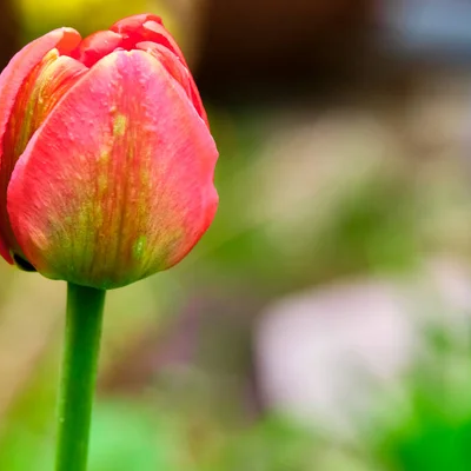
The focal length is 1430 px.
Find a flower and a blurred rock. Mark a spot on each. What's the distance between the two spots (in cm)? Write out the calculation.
Flower: at (97, 156), depth ≈ 31.8 cm
Blurred rock: at (365, 339), depth ≈ 85.9 cm
Difference across the image ≈ 11.1 cm
Depth difference = 85.9 - 31.8 = 54.1 cm
Total distance = sqrt(difference across the image^2 + depth difference^2) = sqrt(11.1^2 + 54.1^2) = 55.2 cm
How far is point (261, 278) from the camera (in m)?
1.05
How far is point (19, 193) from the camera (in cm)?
31.8
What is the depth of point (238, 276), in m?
1.04
